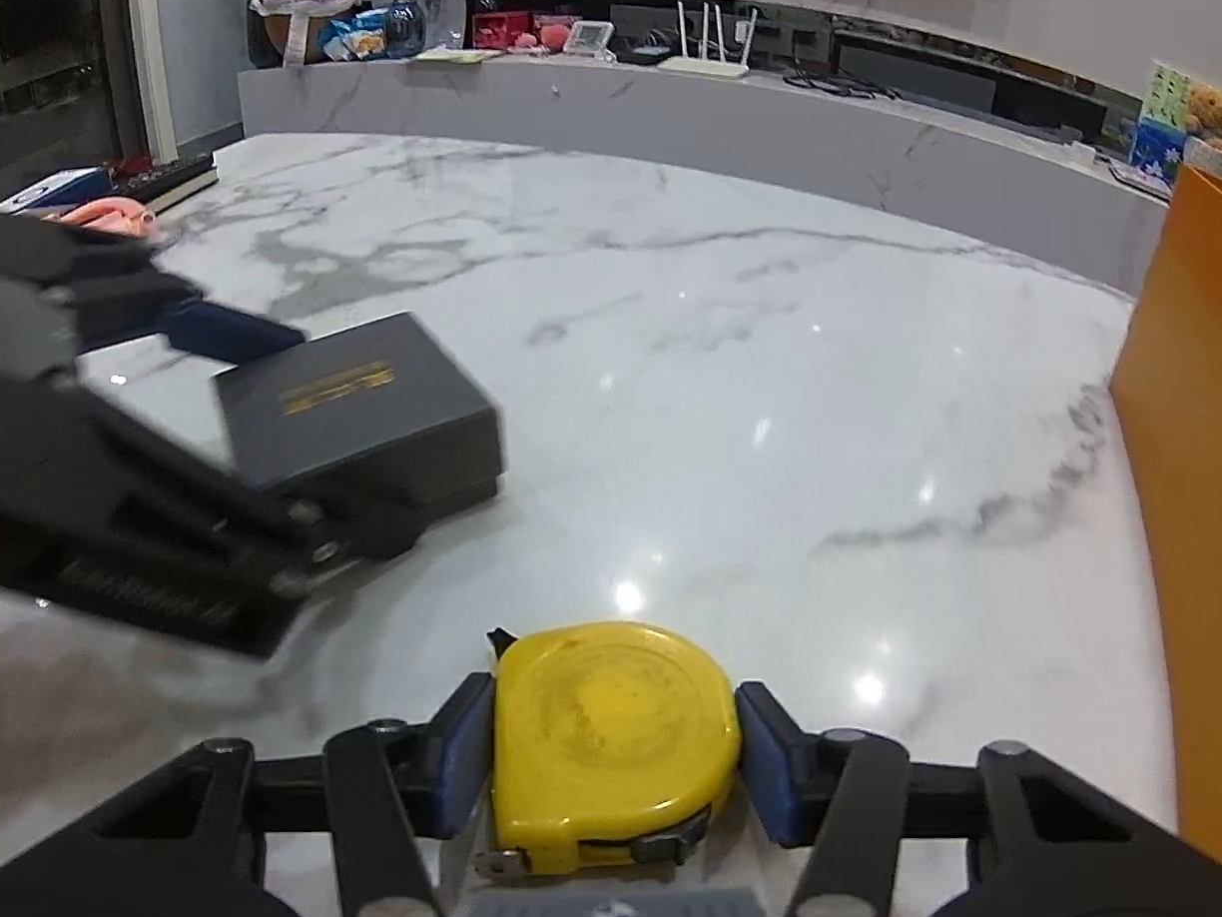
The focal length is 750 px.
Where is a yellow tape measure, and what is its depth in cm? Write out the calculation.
Pixel: (615, 735)
Edge pixels: (491, 749), (740, 756)
Apparent size = √((740 − 491)² + (756 − 749)²) = 249 px
True size ≈ 4.0 cm
Distance from the camera = focal length × true size ÷ apparent size = 750 × 4.0 ÷ 249 = 12.0 cm
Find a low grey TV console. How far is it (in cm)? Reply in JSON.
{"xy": [732, 121], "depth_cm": 147.5}
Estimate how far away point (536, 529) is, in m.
0.210
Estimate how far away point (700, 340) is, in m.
0.296
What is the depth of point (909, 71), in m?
1.443
